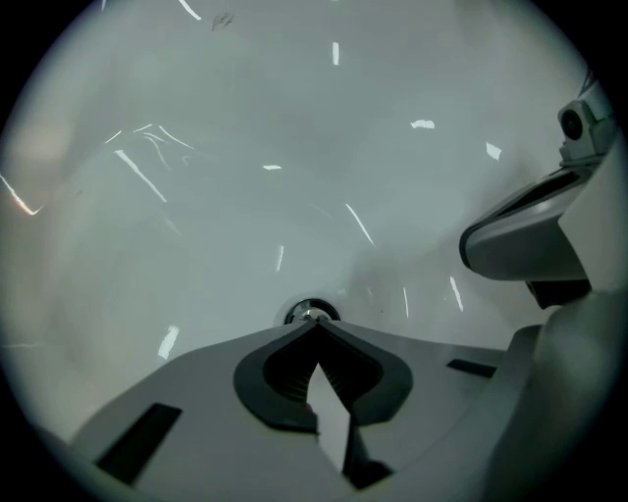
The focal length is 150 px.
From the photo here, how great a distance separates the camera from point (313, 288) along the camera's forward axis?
15.9 cm

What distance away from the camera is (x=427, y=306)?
162 mm

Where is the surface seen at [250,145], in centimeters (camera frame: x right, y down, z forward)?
(-8.5, -13.7, 16.4)

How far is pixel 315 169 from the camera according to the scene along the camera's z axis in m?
0.17

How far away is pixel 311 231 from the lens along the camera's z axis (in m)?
0.17

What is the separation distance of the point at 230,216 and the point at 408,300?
243 mm

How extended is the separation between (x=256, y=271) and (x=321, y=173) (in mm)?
136

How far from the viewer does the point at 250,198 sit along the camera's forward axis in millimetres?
167

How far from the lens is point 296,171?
0.17 meters

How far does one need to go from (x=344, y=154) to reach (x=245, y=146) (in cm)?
13.0

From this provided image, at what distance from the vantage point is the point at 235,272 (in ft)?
0.50

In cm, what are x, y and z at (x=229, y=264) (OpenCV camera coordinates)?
(-9.6, 1.7, 15.3)

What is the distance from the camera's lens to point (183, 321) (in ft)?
0.43

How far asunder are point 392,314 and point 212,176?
0.29 m

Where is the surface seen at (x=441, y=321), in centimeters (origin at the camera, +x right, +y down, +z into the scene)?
(18.0, 10.3, 16.0)

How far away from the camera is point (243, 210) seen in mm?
165

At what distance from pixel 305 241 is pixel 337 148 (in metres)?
0.12

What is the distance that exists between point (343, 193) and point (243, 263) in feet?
0.46
